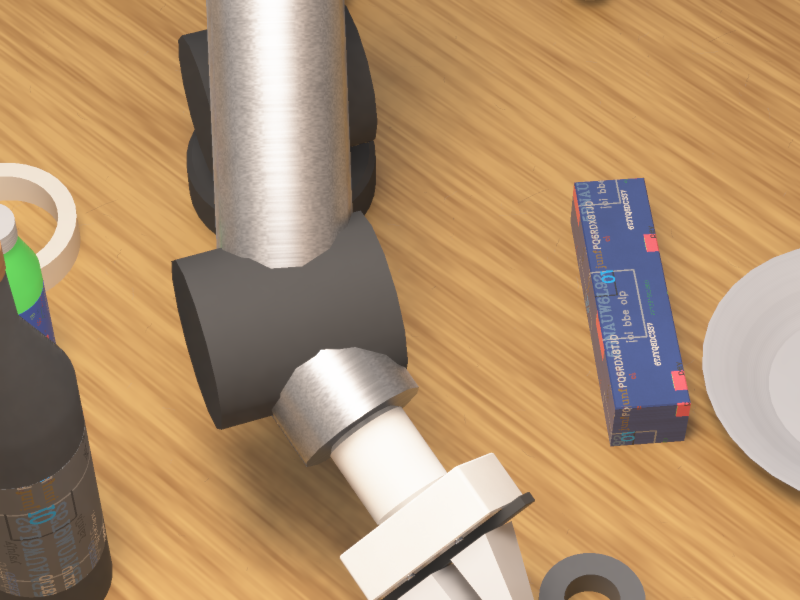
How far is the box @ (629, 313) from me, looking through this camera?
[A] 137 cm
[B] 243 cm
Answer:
A
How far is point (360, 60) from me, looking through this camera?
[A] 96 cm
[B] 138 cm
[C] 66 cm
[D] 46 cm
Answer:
B
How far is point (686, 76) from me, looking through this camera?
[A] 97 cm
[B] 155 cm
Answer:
B
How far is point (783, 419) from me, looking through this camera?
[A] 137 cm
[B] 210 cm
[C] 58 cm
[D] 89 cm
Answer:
A
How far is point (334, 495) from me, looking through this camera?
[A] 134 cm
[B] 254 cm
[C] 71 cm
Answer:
A
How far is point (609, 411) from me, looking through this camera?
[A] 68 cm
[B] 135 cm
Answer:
B
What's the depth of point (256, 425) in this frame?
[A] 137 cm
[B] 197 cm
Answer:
A
